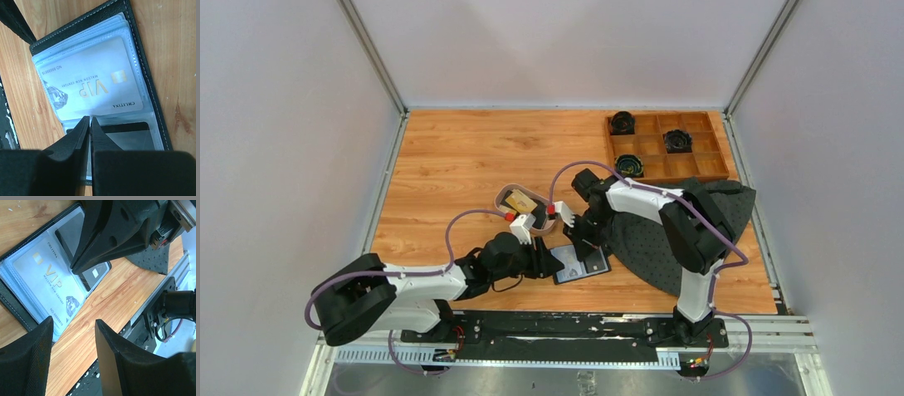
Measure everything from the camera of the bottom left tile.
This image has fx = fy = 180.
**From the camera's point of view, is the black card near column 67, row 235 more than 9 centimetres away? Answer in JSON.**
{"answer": true}

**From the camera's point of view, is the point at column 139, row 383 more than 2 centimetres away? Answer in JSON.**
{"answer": true}

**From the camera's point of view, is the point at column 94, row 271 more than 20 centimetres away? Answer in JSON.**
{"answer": true}

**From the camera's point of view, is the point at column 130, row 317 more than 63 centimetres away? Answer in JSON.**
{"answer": false}

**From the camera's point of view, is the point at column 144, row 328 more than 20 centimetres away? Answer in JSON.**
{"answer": true}

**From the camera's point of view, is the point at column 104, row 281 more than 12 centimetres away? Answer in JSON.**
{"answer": true}

